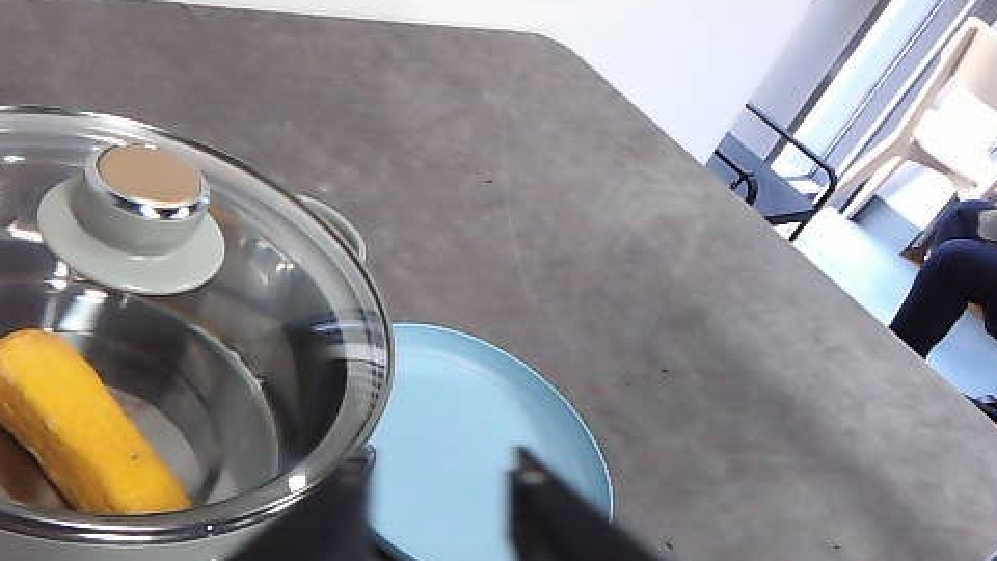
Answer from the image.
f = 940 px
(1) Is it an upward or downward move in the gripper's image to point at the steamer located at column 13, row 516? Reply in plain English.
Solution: Seen from the hand camera, aiming at the steamer located at column 13, row 516 calls for a shift down.
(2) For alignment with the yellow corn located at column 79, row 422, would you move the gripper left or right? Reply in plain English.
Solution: To grasp the yellow corn located at column 79, row 422, the jaws have to slide left.
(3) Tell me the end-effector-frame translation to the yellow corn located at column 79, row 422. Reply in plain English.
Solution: Measured from the fingertips in the gripper's own frame, the yellow corn located at column 79, row 422 lies 14.9 centimetres left, 11.7 centimetres down and 23.1 centimetres forward.
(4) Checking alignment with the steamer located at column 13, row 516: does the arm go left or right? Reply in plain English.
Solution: The steamer located at column 13, row 516 is positioned to the gripper's left.
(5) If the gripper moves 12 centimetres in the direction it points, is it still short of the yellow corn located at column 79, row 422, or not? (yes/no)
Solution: Yes.
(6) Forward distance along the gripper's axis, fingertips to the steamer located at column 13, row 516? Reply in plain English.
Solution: Looking down the gripper's axis, the fingertips are behind the steamer located at column 13, row 516 by 13.4 centimetres.
